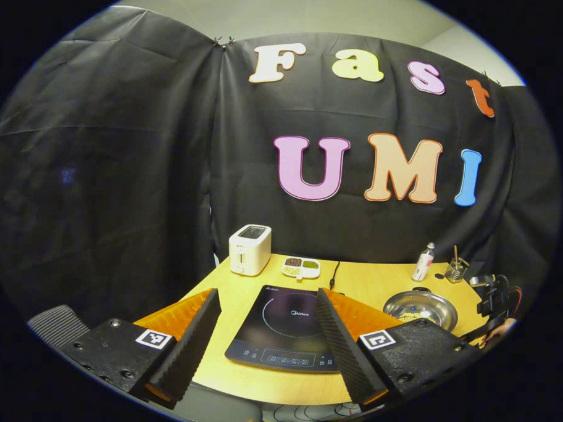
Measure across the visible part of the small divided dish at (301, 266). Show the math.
True span ≈ 15.6 cm
Opposite edges: (282, 266), (320, 271)
Span in the image = √((320 − 282)² + (271 − 266)²) = 38 px
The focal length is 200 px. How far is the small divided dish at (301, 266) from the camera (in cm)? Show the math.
Distance from the camera = focal length × true span / span in the image = 200 × 15.6 / 38 = 82.1 cm
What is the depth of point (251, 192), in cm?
89.7
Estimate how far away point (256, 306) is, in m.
0.479
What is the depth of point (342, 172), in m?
0.754
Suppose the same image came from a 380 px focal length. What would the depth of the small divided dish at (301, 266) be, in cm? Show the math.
Distance from the camera = focal length × true span / span in the image = 380 × 15.6 / 38 = 156.0 cm
